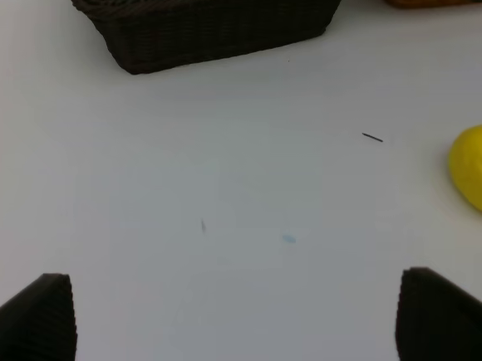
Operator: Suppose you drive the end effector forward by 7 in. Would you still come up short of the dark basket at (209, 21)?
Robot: yes
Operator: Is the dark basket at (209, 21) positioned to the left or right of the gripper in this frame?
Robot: left
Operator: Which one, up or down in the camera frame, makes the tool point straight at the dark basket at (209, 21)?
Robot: up
